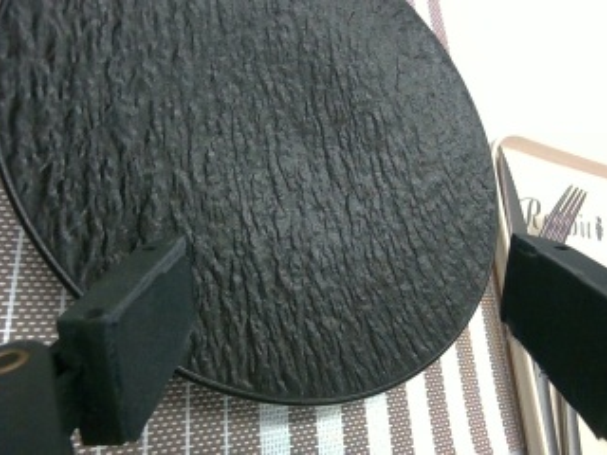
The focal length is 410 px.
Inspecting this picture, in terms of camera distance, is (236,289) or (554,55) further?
(554,55)

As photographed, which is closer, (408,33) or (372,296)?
(372,296)

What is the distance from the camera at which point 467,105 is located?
21.8cm

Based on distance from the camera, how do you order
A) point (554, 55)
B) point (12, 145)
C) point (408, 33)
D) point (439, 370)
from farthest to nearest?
1. point (554, 55)
2. point (408, 33)
3. point (439, 370)
4. point (12, 145)

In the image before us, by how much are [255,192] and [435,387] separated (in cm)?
12.0

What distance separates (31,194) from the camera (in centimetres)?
11.2

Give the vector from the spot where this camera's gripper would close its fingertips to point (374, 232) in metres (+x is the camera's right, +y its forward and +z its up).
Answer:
(0.018, 0.065, 0.005)

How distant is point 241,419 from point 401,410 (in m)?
0.071

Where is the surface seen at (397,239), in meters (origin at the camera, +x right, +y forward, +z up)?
(0.042, 0.182, -0.006)

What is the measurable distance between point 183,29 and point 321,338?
0.128 m

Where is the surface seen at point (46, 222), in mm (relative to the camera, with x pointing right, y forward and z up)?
(-68, 111, 1)

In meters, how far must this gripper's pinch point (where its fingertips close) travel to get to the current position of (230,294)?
0.046

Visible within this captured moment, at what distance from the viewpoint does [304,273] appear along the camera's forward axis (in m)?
0.157

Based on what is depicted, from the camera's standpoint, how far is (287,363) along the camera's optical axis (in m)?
0.134

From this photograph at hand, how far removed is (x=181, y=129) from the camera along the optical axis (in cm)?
14.9

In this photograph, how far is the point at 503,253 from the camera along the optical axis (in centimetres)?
22.7

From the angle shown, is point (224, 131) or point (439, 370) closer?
point (224, 131)

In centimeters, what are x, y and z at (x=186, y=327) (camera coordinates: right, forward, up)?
(-2.5, 8.9, -2.1)

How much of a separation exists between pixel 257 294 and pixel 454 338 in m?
0.085

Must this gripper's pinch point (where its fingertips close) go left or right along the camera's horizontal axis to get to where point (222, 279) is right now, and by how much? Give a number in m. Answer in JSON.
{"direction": "left", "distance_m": 0.040}

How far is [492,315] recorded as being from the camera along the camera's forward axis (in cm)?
21.5

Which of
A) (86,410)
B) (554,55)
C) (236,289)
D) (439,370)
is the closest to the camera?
(86,410)

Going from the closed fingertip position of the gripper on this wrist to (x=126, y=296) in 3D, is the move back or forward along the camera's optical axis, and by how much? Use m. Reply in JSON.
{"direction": "back", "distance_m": 0.046}

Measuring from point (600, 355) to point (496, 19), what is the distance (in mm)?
316

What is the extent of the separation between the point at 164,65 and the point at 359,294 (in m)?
0.113

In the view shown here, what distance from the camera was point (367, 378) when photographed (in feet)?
0.472

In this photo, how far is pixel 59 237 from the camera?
0.112 metres
